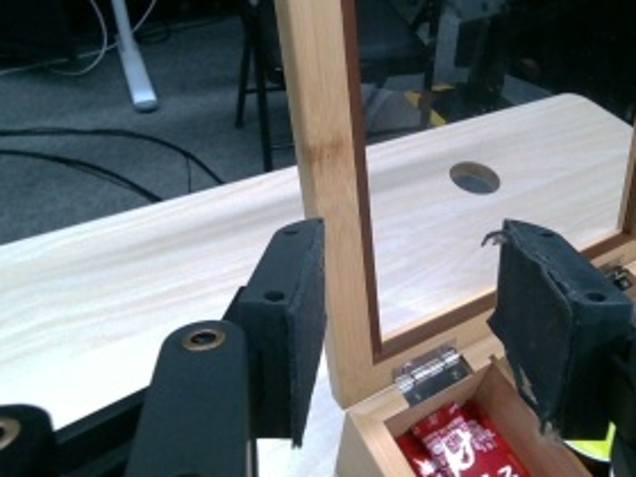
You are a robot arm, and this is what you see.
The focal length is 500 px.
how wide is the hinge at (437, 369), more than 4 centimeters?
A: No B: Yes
A
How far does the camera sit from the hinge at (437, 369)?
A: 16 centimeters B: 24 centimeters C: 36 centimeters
B
